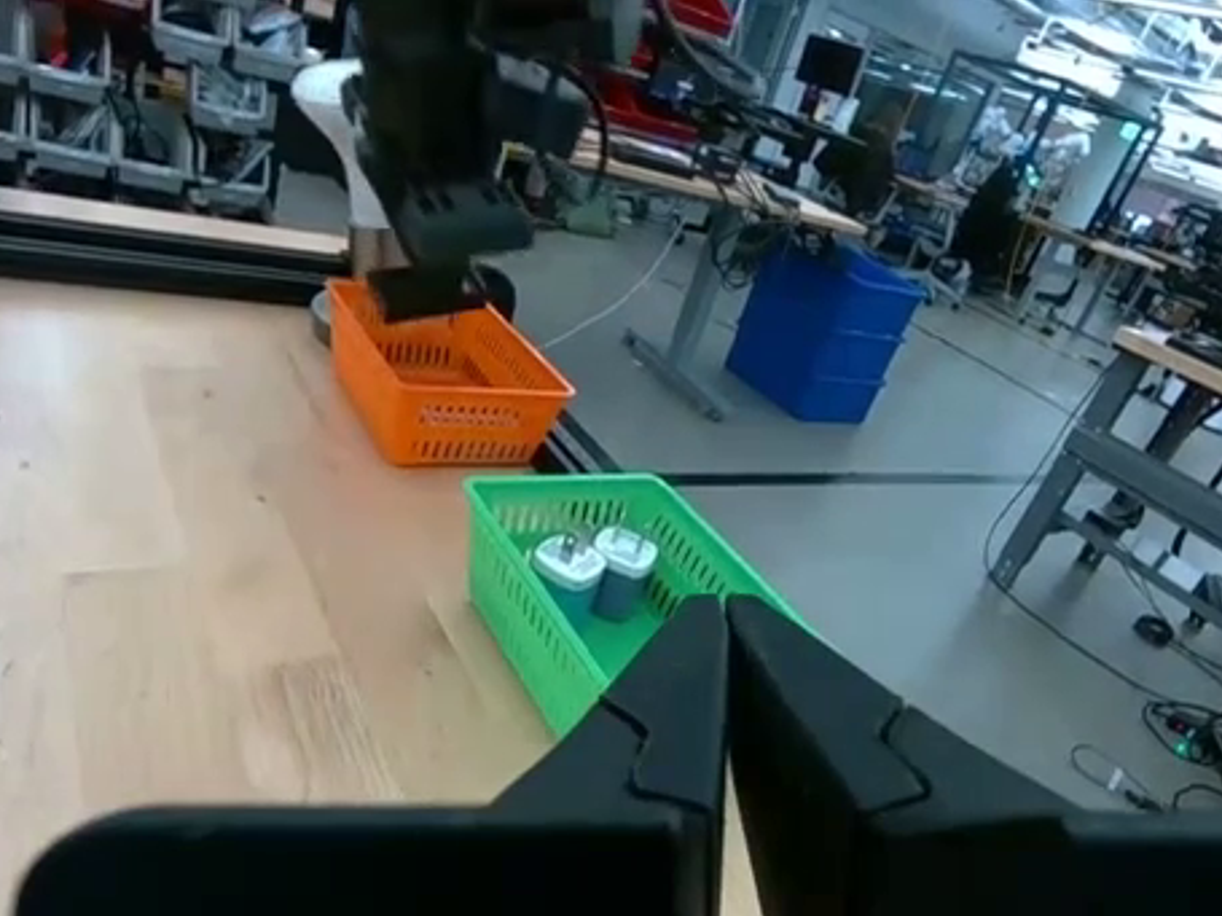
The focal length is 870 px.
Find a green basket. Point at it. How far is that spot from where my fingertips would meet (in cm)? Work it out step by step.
Where the fingertips would meet: pixel (719, 628), depth ≈ 10.9 cm
Green basket: pixel (527, 506), depth ≈ 41.2 cm
Ahead = object depth - fingertip depth = 41.2 - 10.9 = 30.3 cm
Right of the fingertips ≈ -6.1 cm
Down from the fingertips ≈ -0.6 cm
Straight-line distance = √(ahead² + right² + down²) = √(30.3² + (-6.1)² + (-0.6)²) = 30.9 cm
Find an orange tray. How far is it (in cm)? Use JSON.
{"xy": [460, 396], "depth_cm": 47.5}
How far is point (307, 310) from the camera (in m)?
0.651
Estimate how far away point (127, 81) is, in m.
1.870
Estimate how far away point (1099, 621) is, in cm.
255.6
